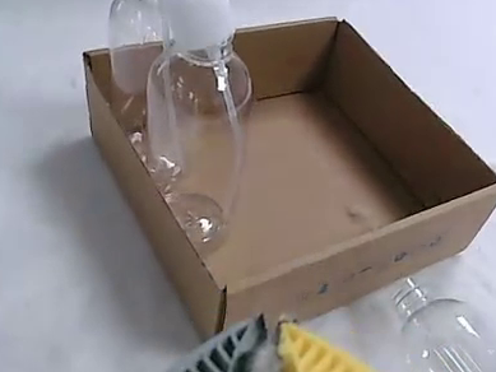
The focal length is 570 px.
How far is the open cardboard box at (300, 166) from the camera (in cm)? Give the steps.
Real span ≈ 16.9 cm
Opposite edges: (237, 32), (361, 296)
Span in the image = √((361 − 237)² + (296 − 32)²) = 292 px
Depth = focal length × real span / span in the image = 570 × 16.9 / 292 = 33.0 cm
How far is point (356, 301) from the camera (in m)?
0.299
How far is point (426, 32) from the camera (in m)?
0.495
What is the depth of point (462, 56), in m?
0.479
